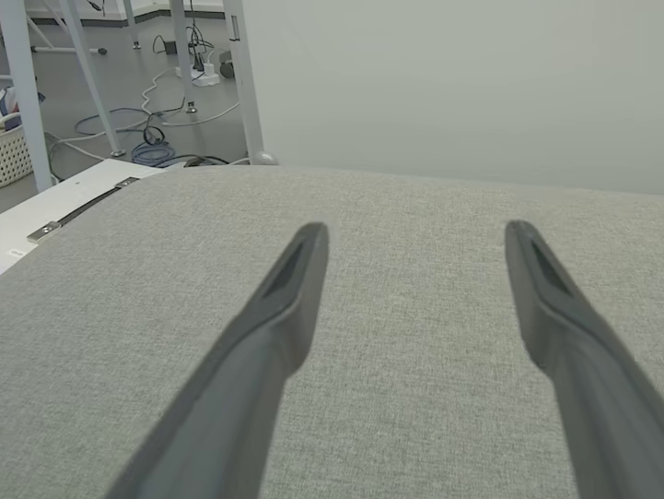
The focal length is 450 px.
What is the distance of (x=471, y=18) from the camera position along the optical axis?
52.0 centimetres

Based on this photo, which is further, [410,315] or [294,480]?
[410,315]

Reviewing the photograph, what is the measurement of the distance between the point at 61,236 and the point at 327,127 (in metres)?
0.396

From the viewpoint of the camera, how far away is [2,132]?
3.912 ft

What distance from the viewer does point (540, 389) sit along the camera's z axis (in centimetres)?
22.7

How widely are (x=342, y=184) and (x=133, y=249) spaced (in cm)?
18.2

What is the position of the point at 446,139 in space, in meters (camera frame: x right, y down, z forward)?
(0.168, -0.162, 0.634)

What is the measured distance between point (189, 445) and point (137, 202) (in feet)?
1.352

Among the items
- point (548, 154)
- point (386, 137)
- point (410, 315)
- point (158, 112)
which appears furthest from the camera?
point (158, 112)

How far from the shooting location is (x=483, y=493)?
195 millimetres

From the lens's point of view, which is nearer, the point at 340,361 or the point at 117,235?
the point at 340,361

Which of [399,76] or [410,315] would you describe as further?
[399,76]

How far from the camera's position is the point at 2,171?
1.242 metres

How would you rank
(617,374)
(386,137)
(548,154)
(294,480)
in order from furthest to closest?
(386,137) > (548,154) > (294,480) > (617,374)

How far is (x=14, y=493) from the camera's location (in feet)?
0.733

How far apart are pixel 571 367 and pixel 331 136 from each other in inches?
25.85

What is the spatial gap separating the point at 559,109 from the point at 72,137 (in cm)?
146.9

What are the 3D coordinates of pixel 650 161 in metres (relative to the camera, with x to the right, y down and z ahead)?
(0.440, -0.119, 0.555)

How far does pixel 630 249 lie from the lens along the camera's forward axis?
0.305 meters

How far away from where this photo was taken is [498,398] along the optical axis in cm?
22.7

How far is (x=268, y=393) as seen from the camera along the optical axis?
0.075 meters

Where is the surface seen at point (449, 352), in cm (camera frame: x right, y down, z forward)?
(6.6, 5.8, 25.1)

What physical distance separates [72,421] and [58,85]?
7.039 ft
